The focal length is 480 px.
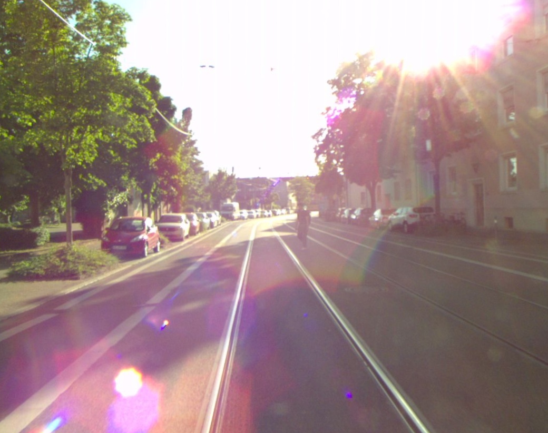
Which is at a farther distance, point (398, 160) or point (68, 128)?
point (398, 160)

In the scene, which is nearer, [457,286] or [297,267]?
[457,286]

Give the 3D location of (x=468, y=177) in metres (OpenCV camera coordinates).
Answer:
(10.99, -2.20, 27.83)

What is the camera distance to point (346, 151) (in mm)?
37070

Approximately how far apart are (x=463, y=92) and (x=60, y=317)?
26389 mm

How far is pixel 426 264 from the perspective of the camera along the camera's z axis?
13440mm

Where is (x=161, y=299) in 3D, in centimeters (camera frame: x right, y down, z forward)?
(-217, 160, 911)

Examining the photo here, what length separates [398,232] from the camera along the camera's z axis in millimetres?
30803

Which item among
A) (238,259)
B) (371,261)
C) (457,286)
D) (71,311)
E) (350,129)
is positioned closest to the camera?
(71,311)

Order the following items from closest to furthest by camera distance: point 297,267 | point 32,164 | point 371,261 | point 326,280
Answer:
1. point 326,280
2. point 297,267
3. point 371,261
4. point 32,164

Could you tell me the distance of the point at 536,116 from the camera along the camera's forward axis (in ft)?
69.2

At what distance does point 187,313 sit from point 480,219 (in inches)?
921

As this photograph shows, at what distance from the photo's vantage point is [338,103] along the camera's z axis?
4036 cm

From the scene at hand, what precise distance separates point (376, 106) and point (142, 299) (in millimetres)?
28882

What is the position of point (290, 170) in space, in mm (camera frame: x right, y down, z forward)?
(1795, -5389, 57206)

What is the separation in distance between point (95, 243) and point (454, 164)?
21.3 metres

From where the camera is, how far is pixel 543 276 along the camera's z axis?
1097 cm

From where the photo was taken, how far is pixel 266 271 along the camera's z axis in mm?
13052

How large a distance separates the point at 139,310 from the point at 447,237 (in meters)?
19.1

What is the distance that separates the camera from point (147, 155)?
21532 millimetres

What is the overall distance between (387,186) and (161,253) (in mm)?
29451

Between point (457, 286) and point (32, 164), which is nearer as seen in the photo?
point (457, 286)

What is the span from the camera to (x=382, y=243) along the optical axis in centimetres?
2093
